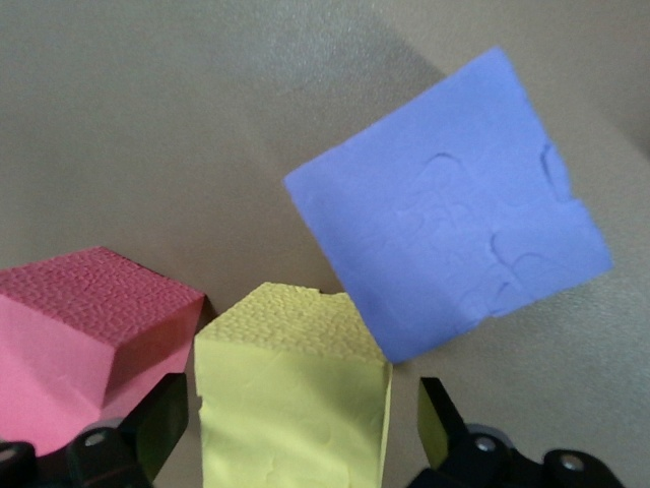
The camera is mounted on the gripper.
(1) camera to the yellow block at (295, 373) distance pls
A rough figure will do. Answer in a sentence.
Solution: The z-distance from the camera to the yellow block at (295, 373) is 115 millimeters.
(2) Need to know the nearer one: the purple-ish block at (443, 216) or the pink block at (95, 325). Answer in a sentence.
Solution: Comparing how far the purple-ish block at (443, 216) and the pink block at (95, 325) are from the camera, the nearer is the purple-ish block.
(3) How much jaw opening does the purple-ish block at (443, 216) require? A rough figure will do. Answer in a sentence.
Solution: Side to side, the width of the purple-ish block at (443, 216) is about 60 millimeters.
